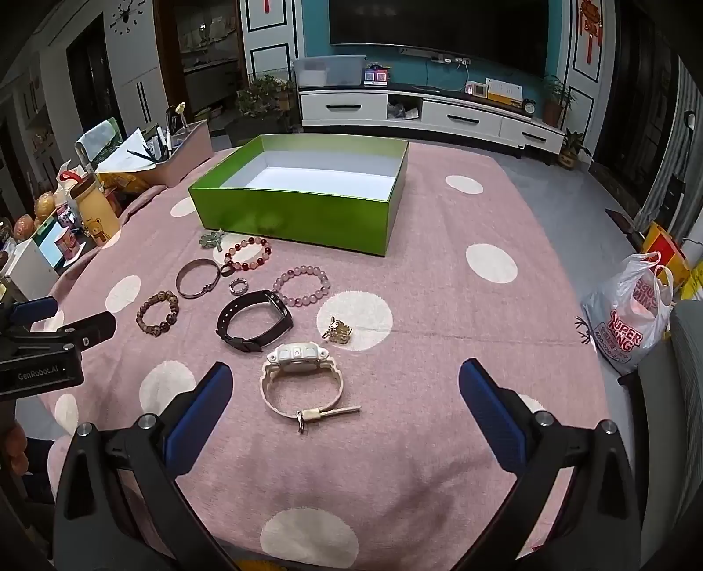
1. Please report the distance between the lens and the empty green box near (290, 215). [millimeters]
Approximately 302 mm.
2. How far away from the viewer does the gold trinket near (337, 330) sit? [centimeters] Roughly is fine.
Around 24 cm.
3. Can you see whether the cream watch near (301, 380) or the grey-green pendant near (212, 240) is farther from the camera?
The grey-green pendant is the farther one.
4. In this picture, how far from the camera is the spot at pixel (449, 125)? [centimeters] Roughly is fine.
The spot at pixel (449, 125) sits about 156 cm away.
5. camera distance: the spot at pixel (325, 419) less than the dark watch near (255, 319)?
yes
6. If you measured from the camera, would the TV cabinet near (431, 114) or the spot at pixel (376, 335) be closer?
The spot at pixel (376, 335) is closest.
